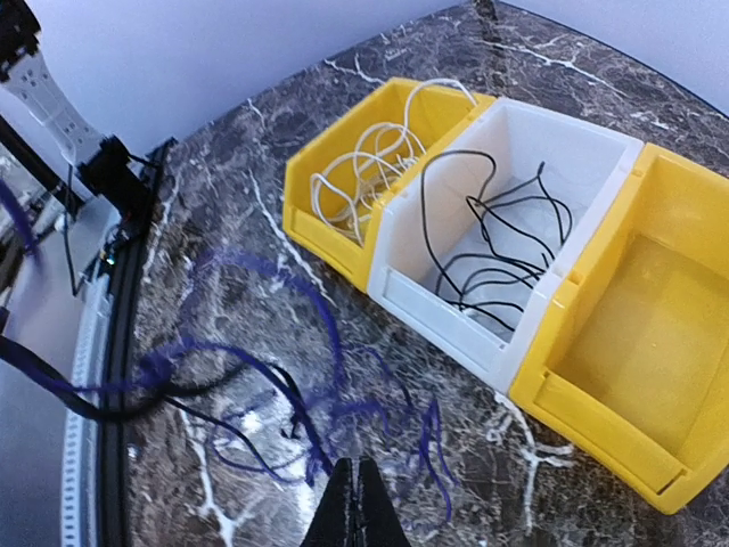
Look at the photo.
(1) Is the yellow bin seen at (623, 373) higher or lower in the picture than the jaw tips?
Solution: The yellow bin seen at (623, 373) is higher in the picture.
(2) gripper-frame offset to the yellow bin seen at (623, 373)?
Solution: Move the gripper 16.7 cm right, 5.4 cm down and 9.1 cm forward.
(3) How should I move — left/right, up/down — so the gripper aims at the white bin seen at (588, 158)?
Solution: That's 16.6 cm right and 6.0 cm up.
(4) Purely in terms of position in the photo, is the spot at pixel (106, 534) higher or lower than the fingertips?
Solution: In the photo, the spot at pixel (106, 534) appears lower than the fingertips.
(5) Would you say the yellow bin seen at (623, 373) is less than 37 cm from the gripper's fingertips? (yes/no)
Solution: Yes.
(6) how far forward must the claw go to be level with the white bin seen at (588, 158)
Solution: Around 18.7 cm to go.
